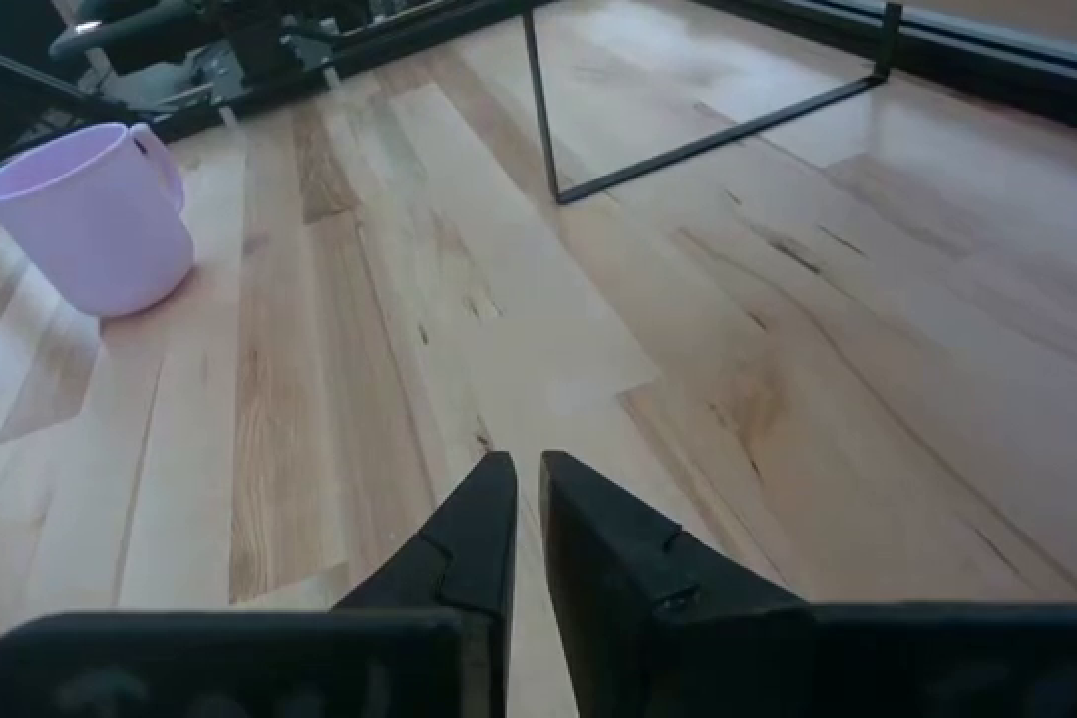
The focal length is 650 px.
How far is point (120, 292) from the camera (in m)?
0.379
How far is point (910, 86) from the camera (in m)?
0.352
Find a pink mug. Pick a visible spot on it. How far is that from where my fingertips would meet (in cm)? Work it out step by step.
Where the fingertips would meet: pixel (525, 472), depth ≈ 10.9 cm
Pink mug: pixel (86, 198), depth ≈ 34.3 cm
Forward = object depth − fingertip depth = 34.3 − 10.9 = 23.4 cm
Right of the fingertips ≈ -21.2 cm
Down from the fingertips ≈ -10.6 cm
Total distance = √(forward² + right² + down²) = √(23.4² + (-21.2)² + (-10.6)²) = 33.3 cm
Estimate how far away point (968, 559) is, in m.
0.170
